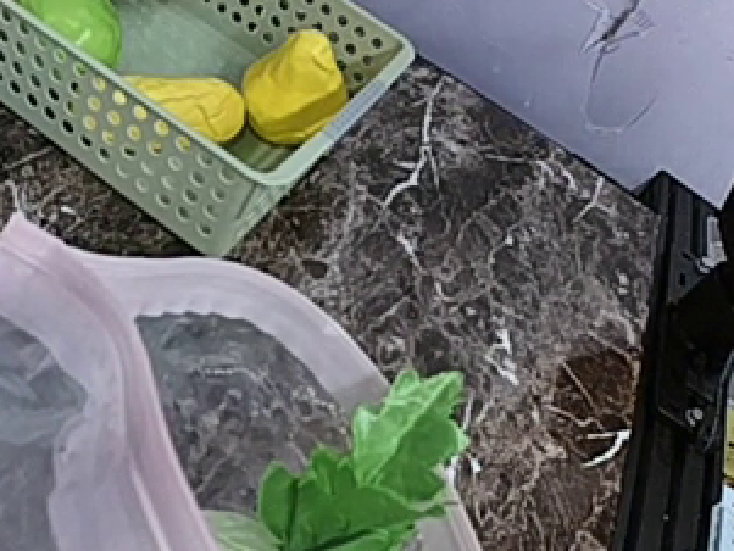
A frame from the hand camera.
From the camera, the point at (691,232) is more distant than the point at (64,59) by 12 inches.
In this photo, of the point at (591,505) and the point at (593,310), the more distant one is the point at (593,310).
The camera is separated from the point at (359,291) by 20 inches.
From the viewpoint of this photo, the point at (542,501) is 19 inches away.
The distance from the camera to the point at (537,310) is 23 inches.
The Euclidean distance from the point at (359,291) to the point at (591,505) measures 8 inches.
